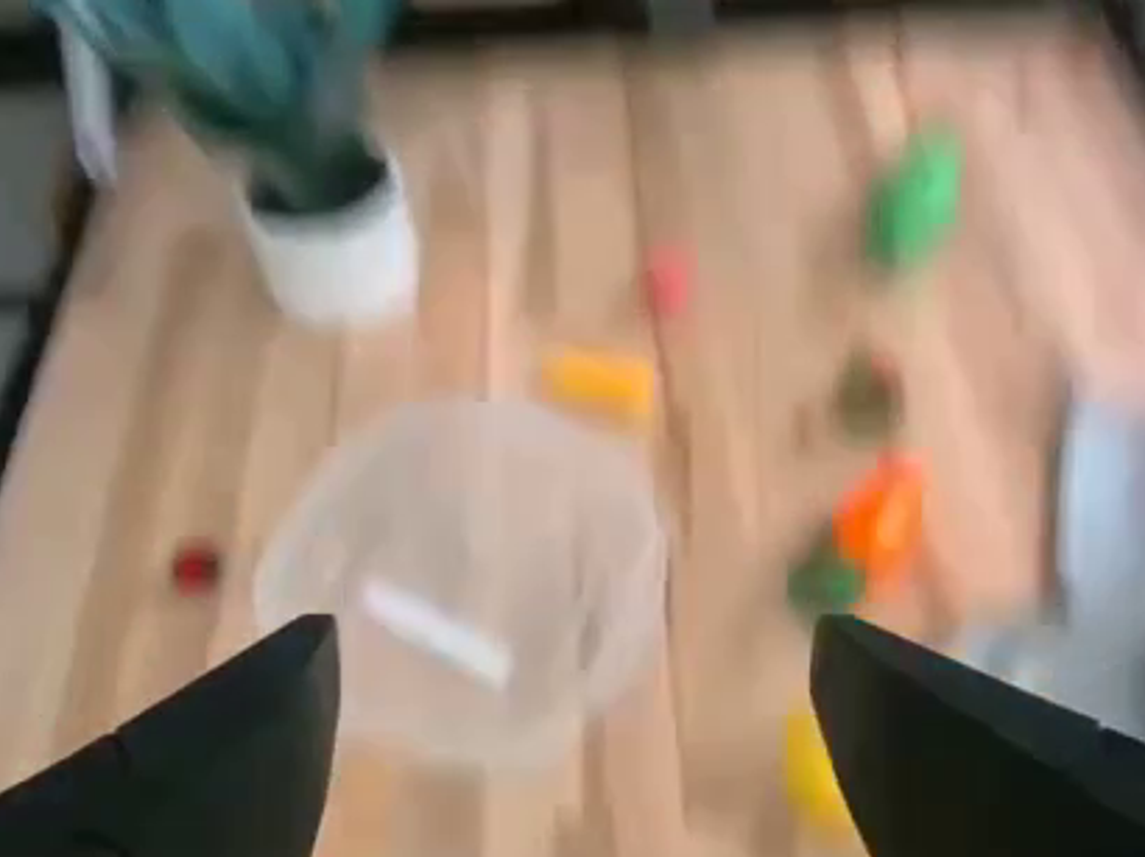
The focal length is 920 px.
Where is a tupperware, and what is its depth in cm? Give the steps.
Location: (462, 570)
Endpoints: (255, 586), (663, 586)
Span in the image = 663 - 255 = 408 px
Real span ≈ 19.2 cm
Distance = focal length × real span / span in the image = 920 × 19.2 / 408 = 43.3 cm
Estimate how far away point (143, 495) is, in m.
0.496
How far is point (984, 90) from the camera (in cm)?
62.6
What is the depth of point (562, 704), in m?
0.416
